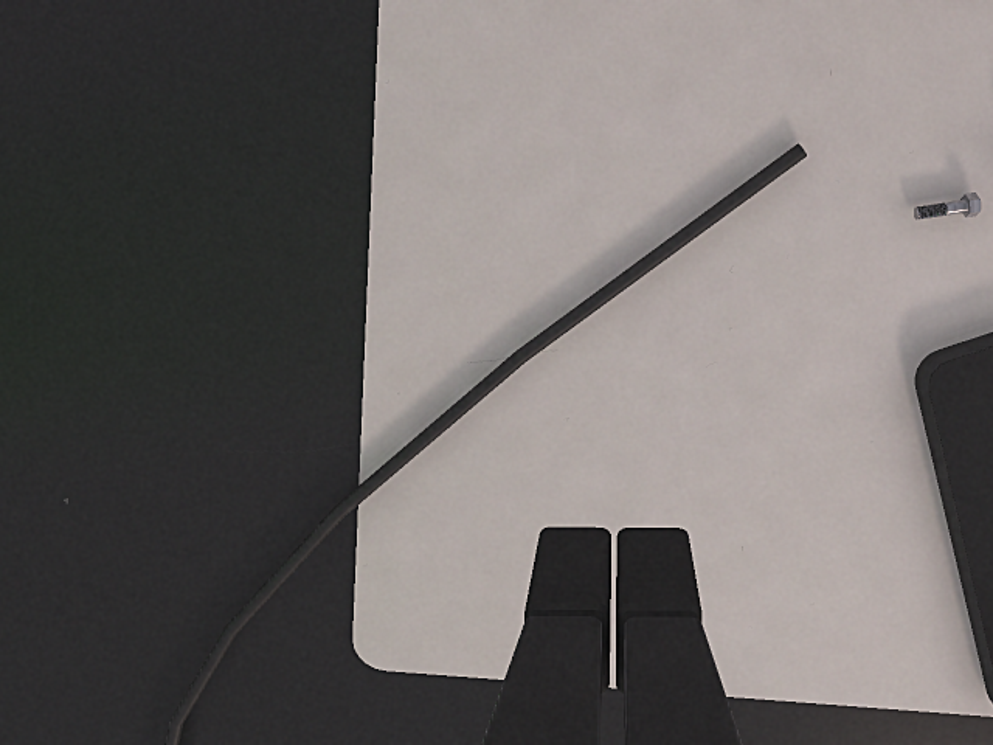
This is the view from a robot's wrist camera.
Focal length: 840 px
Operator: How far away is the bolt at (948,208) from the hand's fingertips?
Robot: 19.2 cm
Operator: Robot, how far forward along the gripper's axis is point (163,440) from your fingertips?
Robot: 15.9 cm
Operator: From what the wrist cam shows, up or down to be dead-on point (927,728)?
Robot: down
